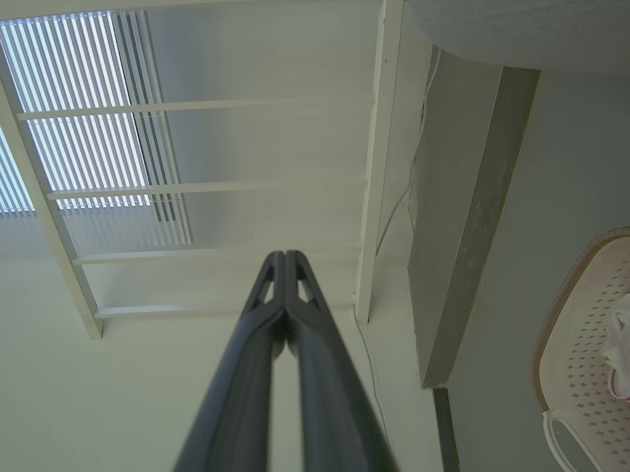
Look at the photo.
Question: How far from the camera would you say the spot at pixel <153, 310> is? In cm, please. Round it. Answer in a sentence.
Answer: Seen from the camera, the spot at pixel <153, 310> lies at a depth of 97 centimetres.

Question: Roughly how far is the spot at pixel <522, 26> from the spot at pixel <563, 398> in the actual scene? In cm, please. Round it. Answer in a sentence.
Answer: The distance of the spot at pixel <522, 26> from the spot at pixel <563, 398> is about 46 centimetres.

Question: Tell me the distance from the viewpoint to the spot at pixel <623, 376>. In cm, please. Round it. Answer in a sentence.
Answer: The spot at pixel <623, 376> has a depth from the camera of 40 centimetres.

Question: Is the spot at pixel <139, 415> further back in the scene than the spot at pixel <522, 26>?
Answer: yep

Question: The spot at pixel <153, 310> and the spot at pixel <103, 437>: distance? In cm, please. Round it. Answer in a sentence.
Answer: Taking depth into account, the spot at pixel <153, 310> and the spot at pixel <103, 437> are 38 centimetres apart.

